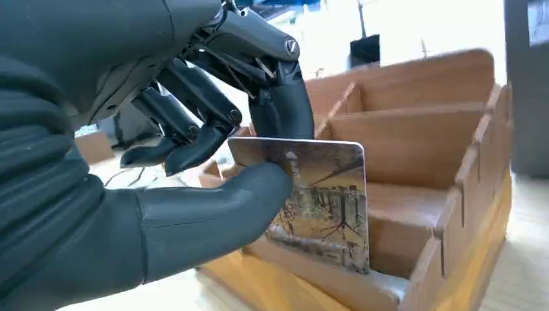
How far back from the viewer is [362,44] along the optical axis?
9.251 feet

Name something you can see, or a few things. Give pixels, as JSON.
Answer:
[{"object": "card", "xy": [316, 201]}]

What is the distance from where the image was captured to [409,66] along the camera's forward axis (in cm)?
22.7
